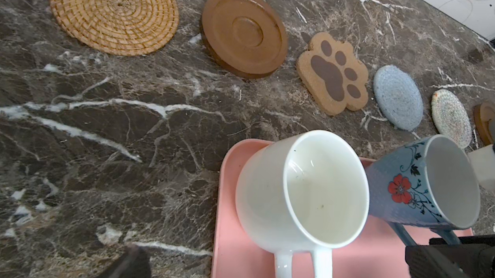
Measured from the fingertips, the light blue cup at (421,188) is 0.18 m away.
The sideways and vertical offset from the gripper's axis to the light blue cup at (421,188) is 0.12 m to the right and 0.07 m down.
